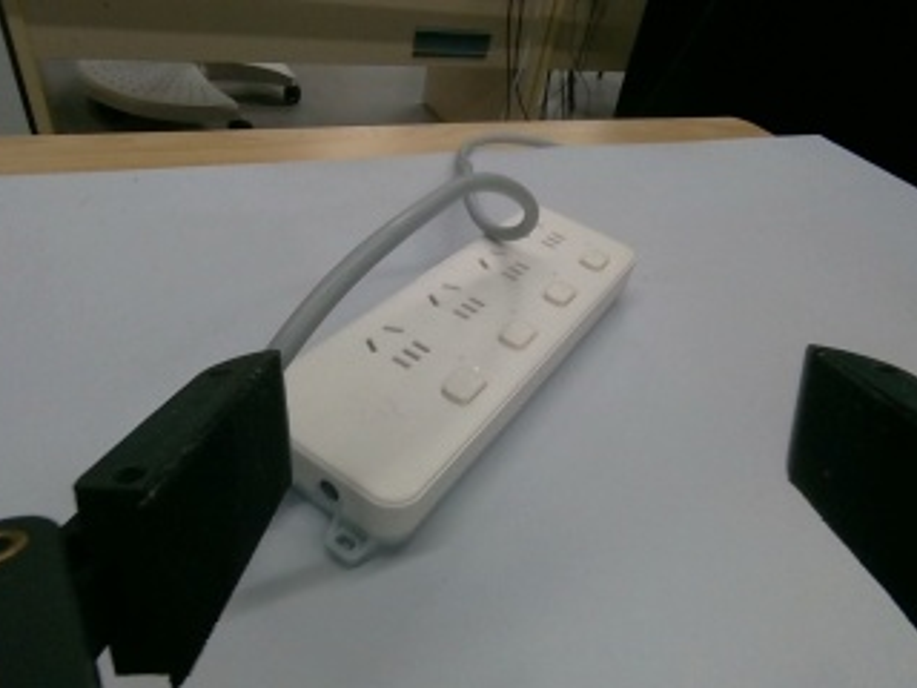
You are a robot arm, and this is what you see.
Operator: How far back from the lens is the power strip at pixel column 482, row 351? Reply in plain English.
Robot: The power strip at pixel column 482, row 351 sits 251 mm from the camera.
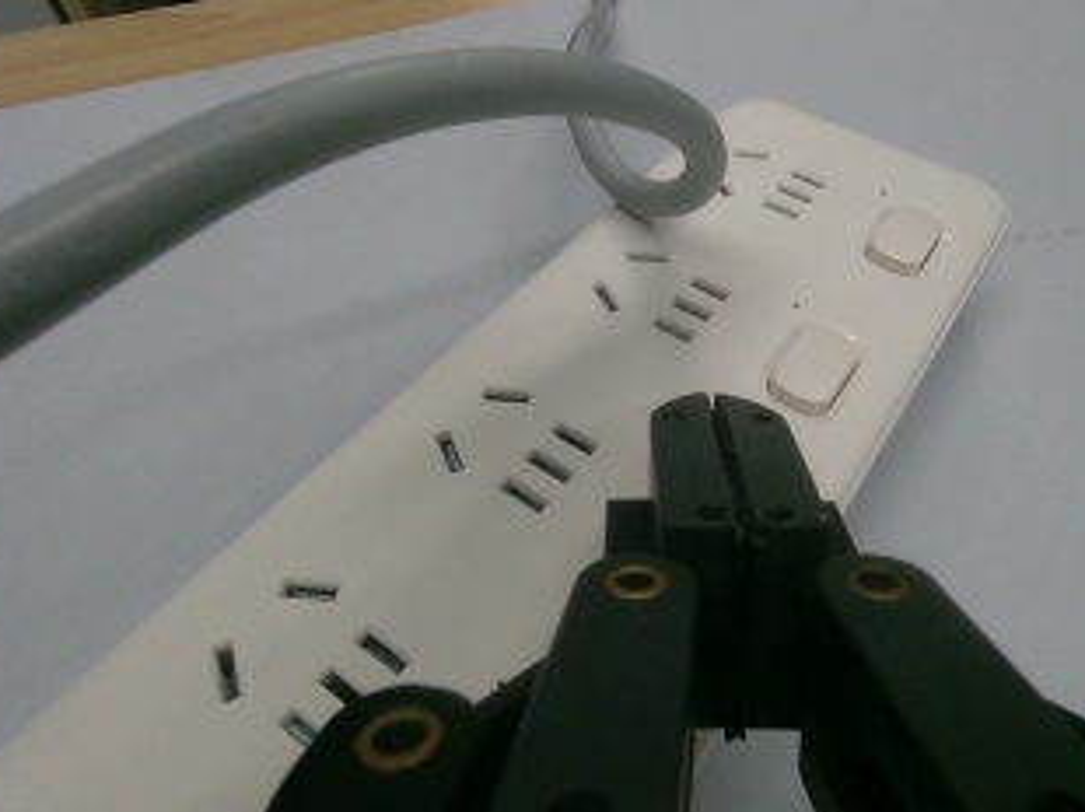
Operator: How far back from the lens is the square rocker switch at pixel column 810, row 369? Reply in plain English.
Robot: The square rocker switch at pixel column 810, row 369 sits 130 mm from the camera.
